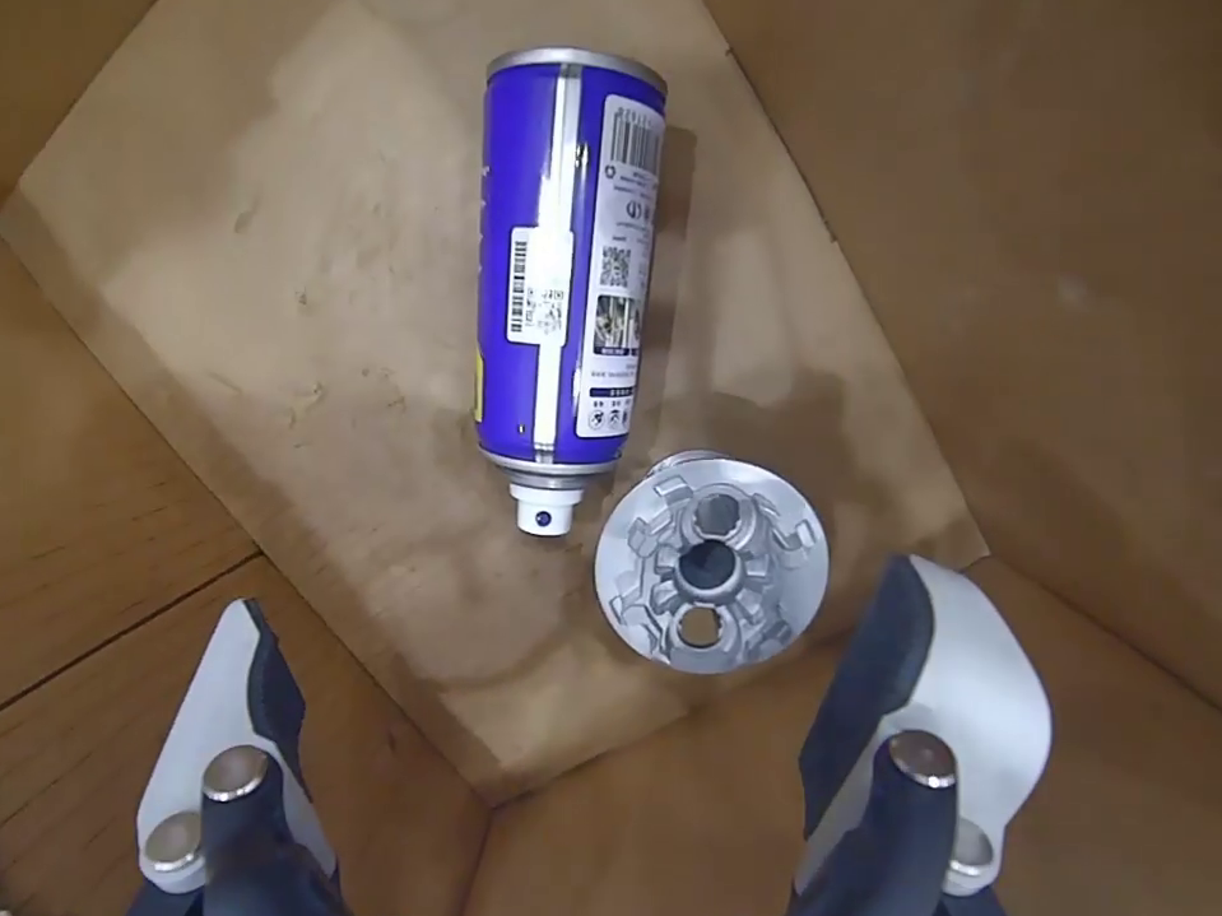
In this image, is the blue spray can @ column 566, row 289 narrower than 6.8 centimeters? Return a boolean.
True
Guess the length of the blue spray can @ column 566, row 289. A rough figure will do. Answer in a sentence.
End to end, the blue spray can @ column 566, row 289 spans about 12 centimeters.
From where this photo was taken, how far away is the blue spray can @ column 566, row 289? A rough figure will do. Answer in a sentence.
Measured from the camera, the blue spray can @ column 566, row 289 is 15 centimeters away.
